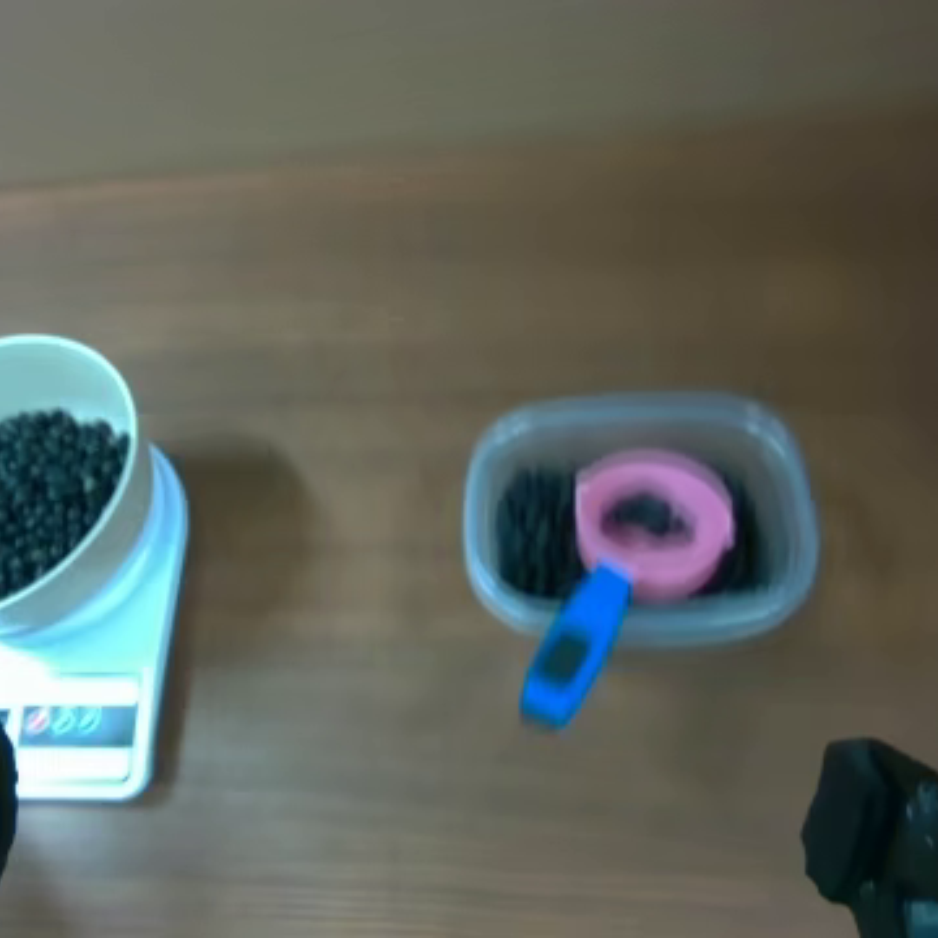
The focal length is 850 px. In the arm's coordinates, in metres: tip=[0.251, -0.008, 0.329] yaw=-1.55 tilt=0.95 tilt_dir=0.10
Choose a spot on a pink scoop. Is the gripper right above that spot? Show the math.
Pink scoop: pixel (670, 569)
Spot straight below the gripper: (506, 909)
Error right in the picture ~ 0.082 m
Error up in the picture ~ 0.136 m
Picture right, in the arm's axes = (cos(yaw), sin(yaw)) = (cos(-1.55), sin(-1.55)) = (0.021, -1.000)
Picture up, in the arm's axes = (-sin(yaw), cos(yaw)) = (1.000, 0.021)
Move = error right * picture right + error up * picture up = 0.082 * (0.021, -1.000) + 0.136 * (1.000, 0.021) = (0.138, -0.079) m
Goal = tip + move = (0.251, -0.008) + (0.138, -0.079) = (0.389, -0.087) m
Distance to move = sqrt(0.138**2 + (-0.079)**2) = 0.159 m
Lined up (within 0.02 m)? 0.159 >= 0.02, so no
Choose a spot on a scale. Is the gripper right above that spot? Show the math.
Scale: pixel (66, 681)
Spot straight below the gripper: (506, 909)
Error right in the picture ~ -0.231 m
Error up in the picture ~ 0.107 m
Picture right, in the arm's axes = (cos(yaw), sin(yaw)) = (cos(-1.55), sin(-1.55)) = (0.021, -1.000)
Picture up, in the arm's axes = (-sin(yaw), cos(yaw)) = (1.000, 0.021)
Move = error right * picture right + error up * picture up = -0.231 * (0.021, -1.000) + 0.107 * (1.000, 0.021) = (0.102, 0.233) m
Goal = tip + move = (0.251, -0.008) + (0.102, 0.233) = (0.353, 0.225) m
Distance to move = sqrt(0.102**2 + 0.233**2) = 0.254 m
Lined up (within 0.02 m)? 0.254 >= 0.02, so no
